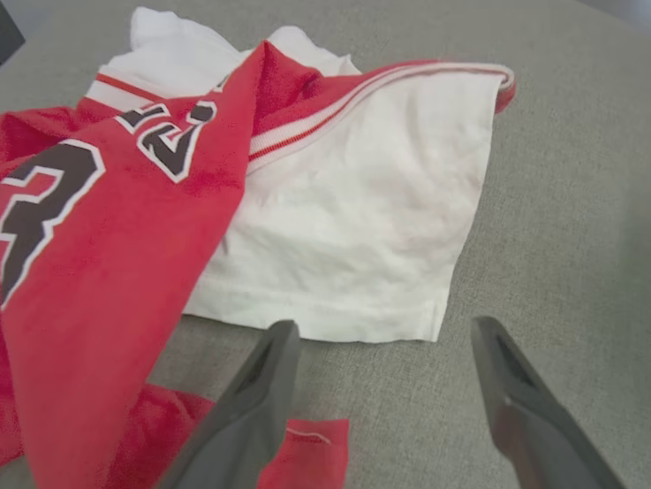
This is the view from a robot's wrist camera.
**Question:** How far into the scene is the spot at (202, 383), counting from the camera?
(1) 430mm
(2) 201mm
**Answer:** (2) 201mm

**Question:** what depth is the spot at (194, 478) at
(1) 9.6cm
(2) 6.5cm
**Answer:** (2) 6.5cm

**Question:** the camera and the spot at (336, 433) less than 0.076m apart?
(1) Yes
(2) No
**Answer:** (2) No

